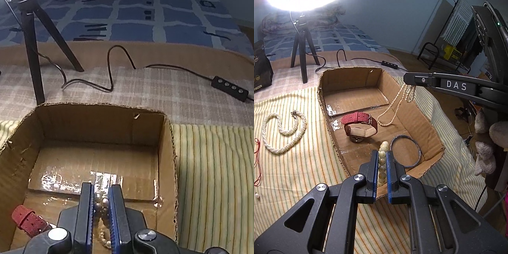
Estimate how far from the lens point (x=173, y=103) is.
14.2 in

Are the camera and point (x=162, y=204) separated by more than 20 in?
no

How far would I have to move to get from point (x=162, y=204) to point (x=45, y=89) in a straight line?
11.5 in

how far behind point (x=167, y=249), depth-wise, is point (x=44, y=44)?
17.4 in

So is point (x=45, y=89) further from the camera than 30 in, would you say?
no

What's the distance from my viewpoint to point (x=224, y=141)?
11.9 in

